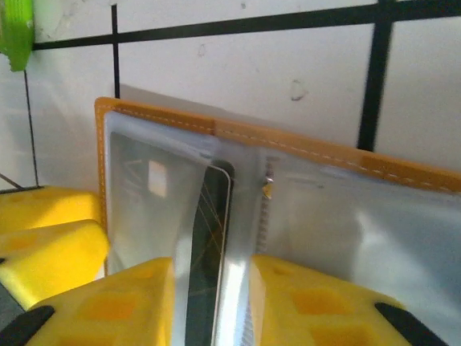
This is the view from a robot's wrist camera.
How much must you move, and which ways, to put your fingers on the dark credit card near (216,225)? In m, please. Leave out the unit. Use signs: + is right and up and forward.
0.002, 0.007, 0.013
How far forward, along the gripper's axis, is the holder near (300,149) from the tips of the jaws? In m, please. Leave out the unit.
0.006
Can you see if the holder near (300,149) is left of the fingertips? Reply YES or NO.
NO
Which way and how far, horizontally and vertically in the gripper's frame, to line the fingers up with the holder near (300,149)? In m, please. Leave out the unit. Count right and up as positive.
0.023, 0.037
